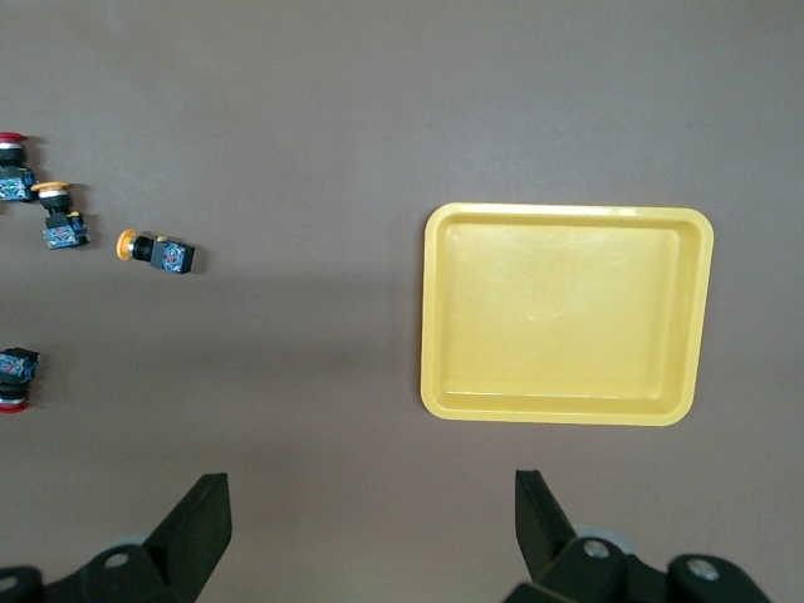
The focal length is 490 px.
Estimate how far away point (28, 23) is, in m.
0.568
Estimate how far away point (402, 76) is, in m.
0.563
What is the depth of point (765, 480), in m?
0.633
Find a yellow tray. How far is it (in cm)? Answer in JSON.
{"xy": [562, 317], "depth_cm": 60.6}
